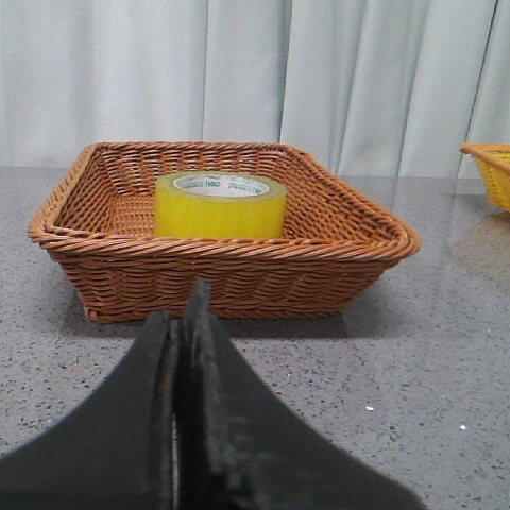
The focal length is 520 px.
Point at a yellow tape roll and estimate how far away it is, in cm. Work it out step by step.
Location: (199, 204)
Opposite edges: (155, 203), (284, 206)
Apparent span = sqrt((284 - 155)**2 + (206 - 203)**2) = 129 px
Physical span ~ 10.3 cm
Distance from the camera = focal length * physical span / apparent span = 520 * 10.3 / 129 = 41.5 cm
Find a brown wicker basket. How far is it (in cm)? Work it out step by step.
Location: (99, 234)
Opposite edges: (29, 232), (414, 232)
Apparent span = 414 - 29 = 385 px
Physical span ~ 23.7 cm
Distance from the camera = focal length * physical span / apparent span = 520 * 23.7 / 385 = 32.0 cm
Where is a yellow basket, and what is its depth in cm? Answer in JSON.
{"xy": [498, 162], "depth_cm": 56.1}
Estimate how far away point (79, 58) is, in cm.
72.8
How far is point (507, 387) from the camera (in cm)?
28.9
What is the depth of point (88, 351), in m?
0.308
